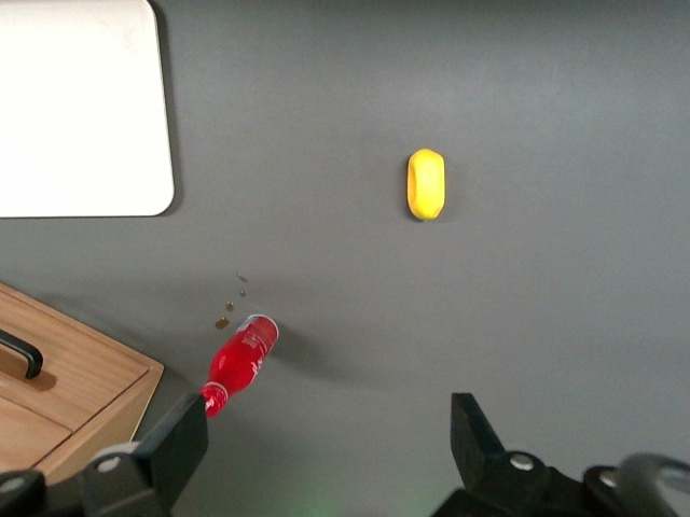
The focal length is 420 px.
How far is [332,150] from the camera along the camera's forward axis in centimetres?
51.8

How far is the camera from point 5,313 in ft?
1.748

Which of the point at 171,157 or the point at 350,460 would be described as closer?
the point at 171,157

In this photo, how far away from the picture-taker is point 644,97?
0.487 meters

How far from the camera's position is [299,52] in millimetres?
494

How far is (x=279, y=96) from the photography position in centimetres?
50.6

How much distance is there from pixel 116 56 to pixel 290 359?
447 mm

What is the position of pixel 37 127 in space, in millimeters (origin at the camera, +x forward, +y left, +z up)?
(528, 402, 169)

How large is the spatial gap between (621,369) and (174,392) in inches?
24.96

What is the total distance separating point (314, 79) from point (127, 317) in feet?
1.354

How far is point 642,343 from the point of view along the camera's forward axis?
1.820ft

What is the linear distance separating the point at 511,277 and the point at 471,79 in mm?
253

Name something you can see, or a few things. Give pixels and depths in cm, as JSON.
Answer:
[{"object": "bottle", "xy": [244, 358], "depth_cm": 46.3}]

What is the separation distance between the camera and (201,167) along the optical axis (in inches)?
20.90

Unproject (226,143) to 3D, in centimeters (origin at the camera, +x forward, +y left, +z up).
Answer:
(52.2, 15.5, 14.5)

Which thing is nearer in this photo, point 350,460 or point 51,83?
point 51,83

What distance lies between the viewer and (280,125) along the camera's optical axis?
514 millimetres

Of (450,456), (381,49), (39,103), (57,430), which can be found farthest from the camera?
(450,456)
